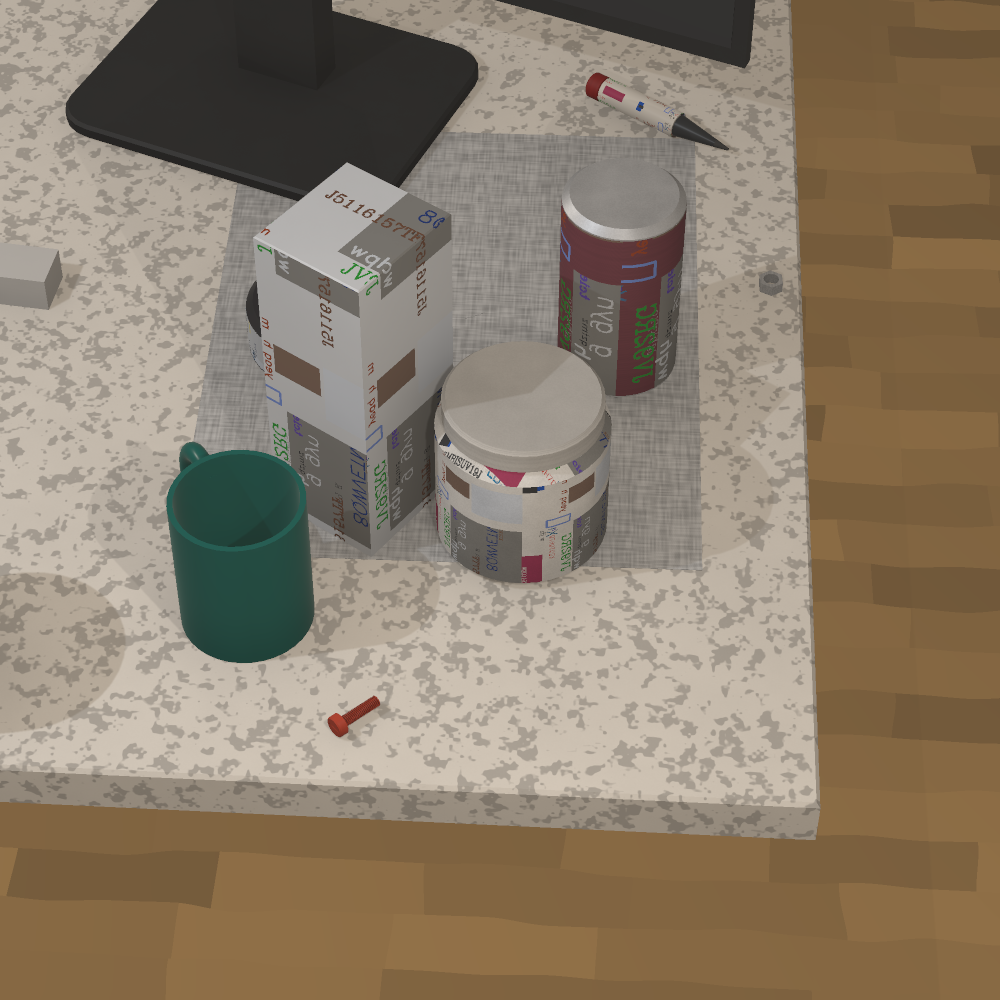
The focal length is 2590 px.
Camera-to-mug at column 248, row 581 range (centimetres)?
=> 126 cm
The bolt at column 351, row 716 is how far from the surface at column 269, row 523 (centimetres)?
=> 12 cm
What is the depth value of the jar at column 522, row 462 (centimetres)?
=> 127 cm
In this picture, how far from the camera is the bolt at column 351, row 716 (centimetres)?
=> 127 cm
Need to know if the nut at column 770, row 279 is further from the camera than the surface at column 925, row 994. True or false?
=> False
How much further from the lens than the surface at column 971, row 856 is the surface at column 810, row 236 (centimetres)?
=> 51 cm
How distant is the surface at column 534, row 278 from the nut at column 770, row 279 (centimetres)?
=> 14 cm
Work out how far the mug at column 248, row 581 is from the jar at column 522, row 462. Use centimetres.
=> 15 cm
